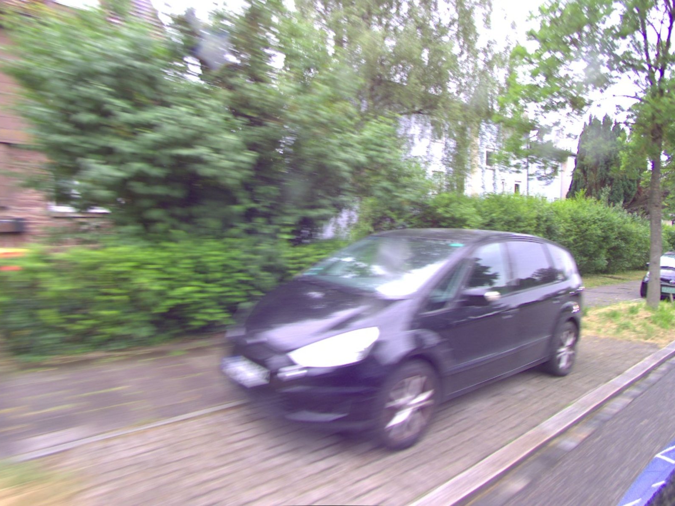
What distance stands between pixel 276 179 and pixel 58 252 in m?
3.10

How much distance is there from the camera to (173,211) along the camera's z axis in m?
5.76

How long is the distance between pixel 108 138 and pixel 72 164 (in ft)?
1.77

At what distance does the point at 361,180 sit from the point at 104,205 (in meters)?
4.03

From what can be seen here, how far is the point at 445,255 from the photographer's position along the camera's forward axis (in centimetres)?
365

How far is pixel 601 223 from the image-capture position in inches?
716

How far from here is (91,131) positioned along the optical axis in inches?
212

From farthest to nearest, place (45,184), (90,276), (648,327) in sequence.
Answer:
(648,327)
(45,184)
(90,276)

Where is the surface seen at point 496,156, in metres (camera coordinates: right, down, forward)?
(3.74, -2.19, 9.86)

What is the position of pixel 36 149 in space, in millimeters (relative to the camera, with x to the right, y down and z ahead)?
(-4079, -1346, 5625)

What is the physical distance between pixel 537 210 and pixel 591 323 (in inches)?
321

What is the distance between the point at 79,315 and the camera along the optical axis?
16.3 ft

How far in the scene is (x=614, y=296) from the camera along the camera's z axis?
12099 mm

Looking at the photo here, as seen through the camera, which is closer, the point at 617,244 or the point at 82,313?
the point at 82,313

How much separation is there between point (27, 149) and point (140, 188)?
1.88m

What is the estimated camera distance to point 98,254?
4964mm

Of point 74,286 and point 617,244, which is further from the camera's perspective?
point 617,244

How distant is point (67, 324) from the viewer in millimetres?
4812

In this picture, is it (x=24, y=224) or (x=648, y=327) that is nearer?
(x=648, y=327)

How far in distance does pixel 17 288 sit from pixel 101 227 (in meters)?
1.89

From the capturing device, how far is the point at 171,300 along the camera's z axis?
5.25m

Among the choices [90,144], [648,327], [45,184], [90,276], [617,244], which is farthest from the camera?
[617,244]

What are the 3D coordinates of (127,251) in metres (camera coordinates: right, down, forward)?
(-2.63, -0.01, 5.21)
